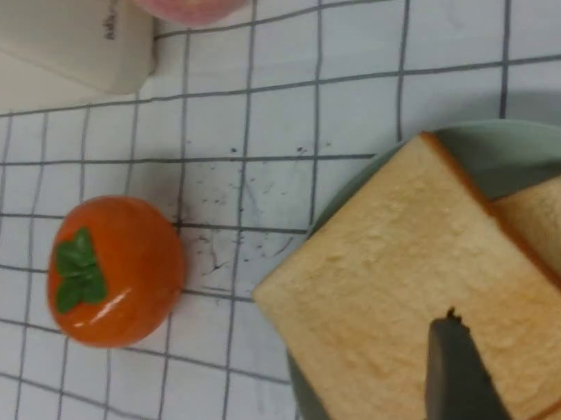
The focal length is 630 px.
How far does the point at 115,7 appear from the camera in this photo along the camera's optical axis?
358mm

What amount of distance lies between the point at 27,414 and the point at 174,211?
0.646 feet

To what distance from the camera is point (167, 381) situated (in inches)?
14.86

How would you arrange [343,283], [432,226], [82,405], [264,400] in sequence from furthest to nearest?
[82,405] > [264,400] > [343,283] > [432,226]

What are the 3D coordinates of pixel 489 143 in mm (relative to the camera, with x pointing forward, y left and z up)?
(264, -88, 28)

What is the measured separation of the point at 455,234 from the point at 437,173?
0.03 metres

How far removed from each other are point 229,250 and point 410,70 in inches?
5.56

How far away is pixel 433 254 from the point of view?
0.822ft

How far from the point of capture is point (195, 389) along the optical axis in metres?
0.36

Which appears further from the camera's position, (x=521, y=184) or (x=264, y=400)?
(x=264, y=400)

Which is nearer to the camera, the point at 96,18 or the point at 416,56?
the point at 416,56

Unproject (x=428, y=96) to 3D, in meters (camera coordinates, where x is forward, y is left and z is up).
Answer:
(0.295, -0.070, 0.054)

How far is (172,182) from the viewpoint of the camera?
39.2 cm

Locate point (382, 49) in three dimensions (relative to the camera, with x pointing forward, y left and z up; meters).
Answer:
(0.312, -0.051, 0.080)

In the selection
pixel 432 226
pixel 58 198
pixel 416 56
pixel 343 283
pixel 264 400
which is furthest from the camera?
pixel 58 198

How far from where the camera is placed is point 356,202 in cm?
27.2

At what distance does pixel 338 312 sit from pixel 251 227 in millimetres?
97

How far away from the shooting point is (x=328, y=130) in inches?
12.87

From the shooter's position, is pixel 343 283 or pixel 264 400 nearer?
pixel 343 283

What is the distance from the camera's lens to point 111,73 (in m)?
0.36

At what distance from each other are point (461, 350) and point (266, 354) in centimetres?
24.8

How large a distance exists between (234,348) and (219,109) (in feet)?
0.46

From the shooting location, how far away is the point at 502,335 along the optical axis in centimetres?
23.3
